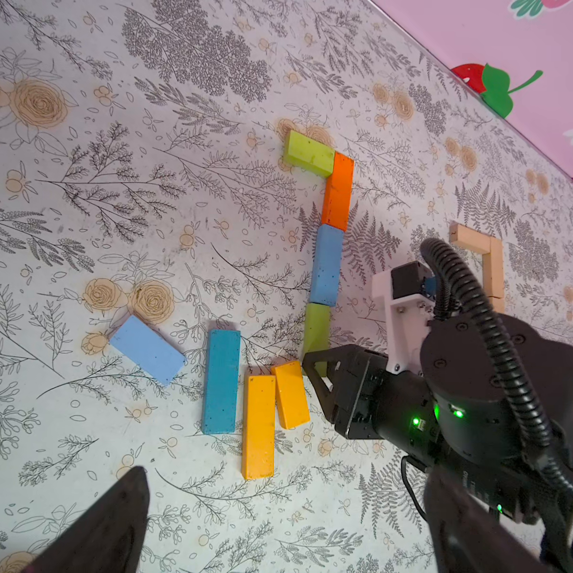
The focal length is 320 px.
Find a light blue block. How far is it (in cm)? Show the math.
Location: (328, 245)
Edges: (322, 304), (331, 226)
Apparent size = √((331 − 322)² + (304 − 226)²) = 79 px
Real size ≈ 8.6 cm
Distance from the camera = focal length × real size ÷ apparent size = 320 × 8.6 ÷ 79 = 34.8 cm
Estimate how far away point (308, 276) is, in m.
0.366
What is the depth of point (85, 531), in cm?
6.9
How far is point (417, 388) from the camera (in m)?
0.242
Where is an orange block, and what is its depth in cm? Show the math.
Location: (335, 216)
Edges: (333, 227), (342, 155)
Apparent size = √((342 − 333)² + (227 − 155)²) = 73 px
Real size ≈ 8.6 cm
Distance from the camera = focal length × real size ÷ apparent size = 320 × 8.6 ÷ 73 = 37.7 cm
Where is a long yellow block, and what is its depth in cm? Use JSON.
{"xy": [259, 442], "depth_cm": 30.7}
